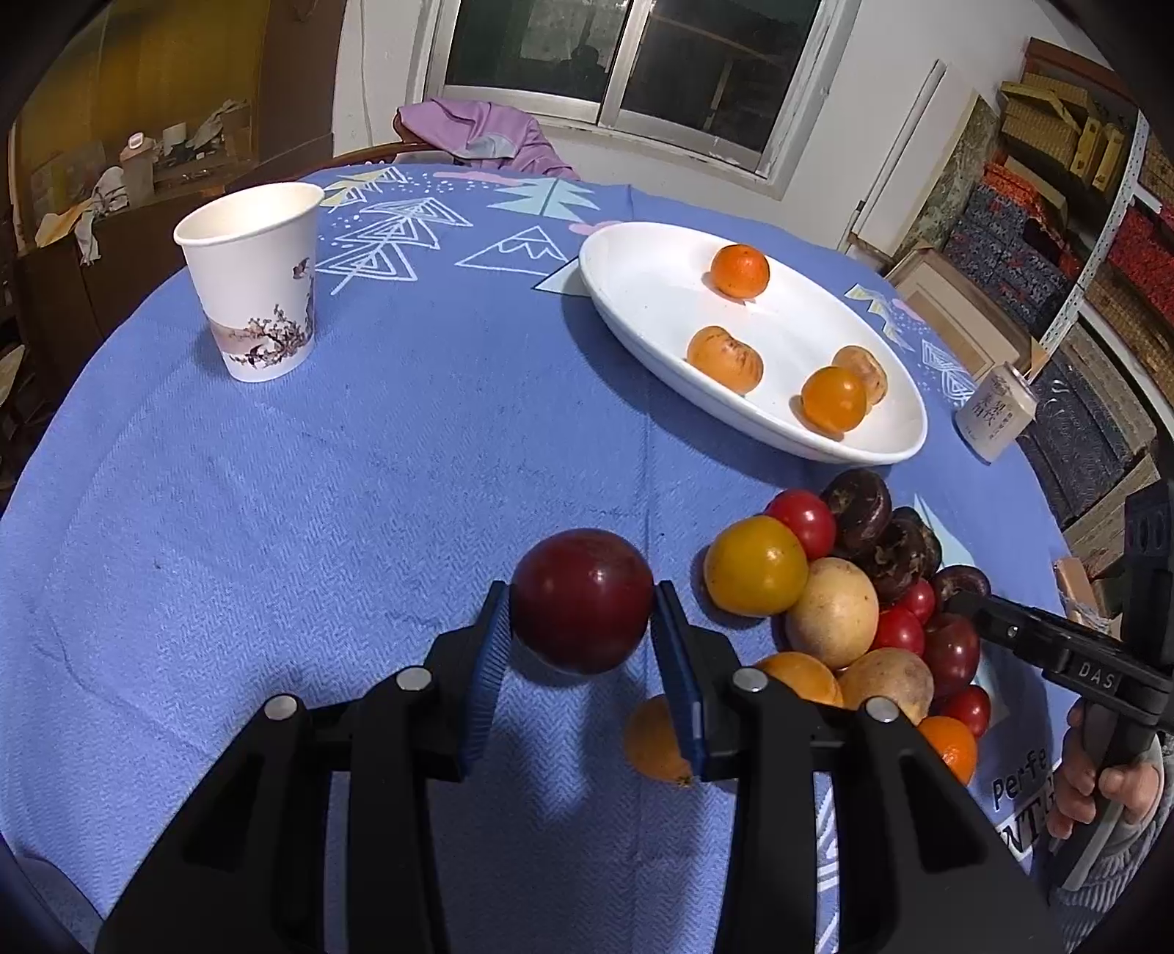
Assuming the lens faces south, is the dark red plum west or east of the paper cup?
west
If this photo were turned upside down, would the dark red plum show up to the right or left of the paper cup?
left
